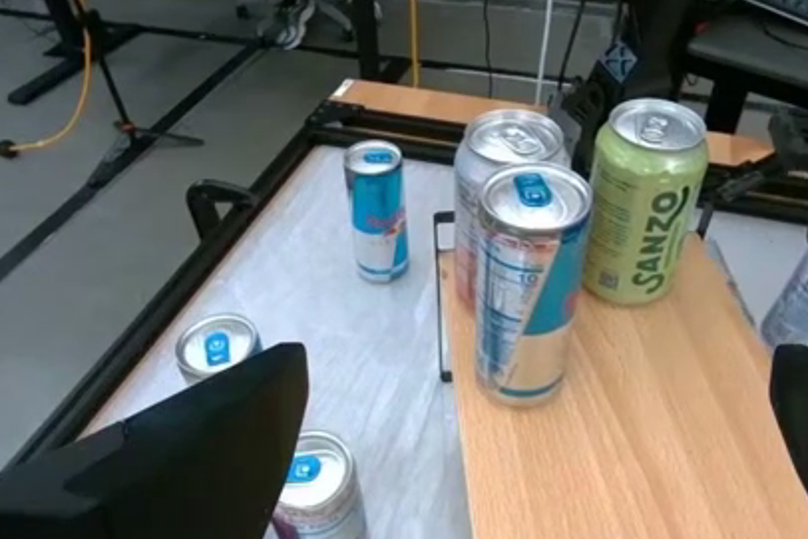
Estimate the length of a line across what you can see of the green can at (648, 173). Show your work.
Physical size: about 12.8 cm
Opposite edges: (633, 303), (657, 99)
Size in the image = sqrt((657 - 633)^2 + (303 - 99)^2) = 205 px
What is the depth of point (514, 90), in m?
2.605
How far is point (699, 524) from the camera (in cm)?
32.1
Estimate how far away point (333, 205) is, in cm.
73.9
